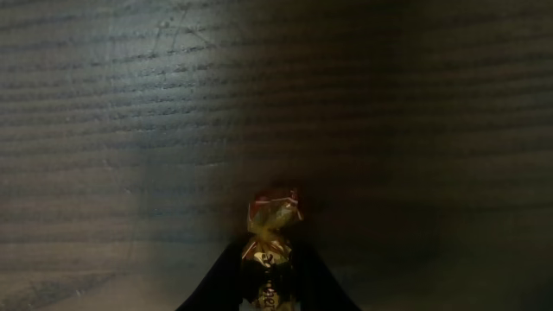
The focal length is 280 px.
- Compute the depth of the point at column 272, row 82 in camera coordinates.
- about 7.7 cm
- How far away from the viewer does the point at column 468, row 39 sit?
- about 7.4 cm
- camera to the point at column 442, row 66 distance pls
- about 7.6 cm
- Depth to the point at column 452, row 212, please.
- about 9.0 cm
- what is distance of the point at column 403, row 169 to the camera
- about 8.5 cm
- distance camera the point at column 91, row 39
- about 7.4 cm
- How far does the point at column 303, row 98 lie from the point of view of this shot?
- about 7.9 cm
